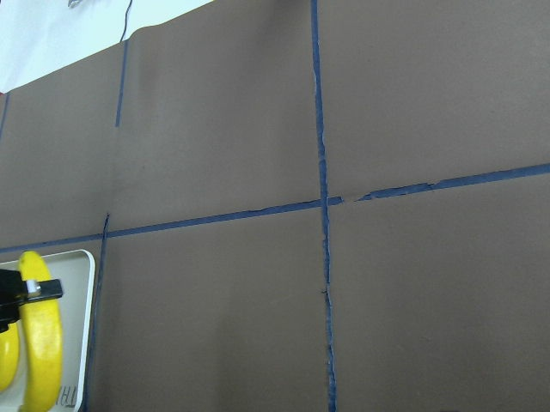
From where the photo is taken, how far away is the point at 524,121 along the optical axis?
424mm

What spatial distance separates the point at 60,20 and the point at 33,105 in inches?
16.12

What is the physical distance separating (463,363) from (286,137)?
348 millimetres

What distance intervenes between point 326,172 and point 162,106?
1.132 feet

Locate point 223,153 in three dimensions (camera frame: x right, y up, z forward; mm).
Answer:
(-80, 79, 606)

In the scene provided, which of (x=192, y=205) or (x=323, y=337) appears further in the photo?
(x=192, y=205)

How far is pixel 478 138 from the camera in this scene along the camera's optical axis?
1.451 feet

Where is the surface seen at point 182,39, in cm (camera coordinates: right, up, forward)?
(-16.9, 29.9, 71.7)

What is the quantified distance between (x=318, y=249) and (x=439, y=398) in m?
0.204

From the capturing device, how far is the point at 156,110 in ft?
2.300

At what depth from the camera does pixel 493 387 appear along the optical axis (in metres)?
0.379

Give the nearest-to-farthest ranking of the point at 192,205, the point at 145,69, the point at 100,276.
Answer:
1. the point at 192,205
2. the point at 100,276
3. the point at 145,69

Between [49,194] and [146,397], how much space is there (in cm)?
45.8

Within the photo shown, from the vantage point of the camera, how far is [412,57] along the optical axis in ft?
1.648

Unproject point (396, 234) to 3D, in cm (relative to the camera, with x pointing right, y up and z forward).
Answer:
(13.9, -3.5, 45.7)

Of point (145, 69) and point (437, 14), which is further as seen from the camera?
point (145, 69)

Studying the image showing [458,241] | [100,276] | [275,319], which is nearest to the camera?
[458,241]

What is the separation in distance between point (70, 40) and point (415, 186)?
1069 mm

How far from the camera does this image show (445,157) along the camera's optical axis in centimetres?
45.3

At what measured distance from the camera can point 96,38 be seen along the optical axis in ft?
3.417

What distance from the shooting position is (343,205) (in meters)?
0.496

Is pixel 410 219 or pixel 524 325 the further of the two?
pixel 410 219

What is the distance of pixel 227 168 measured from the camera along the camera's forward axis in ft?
1.954
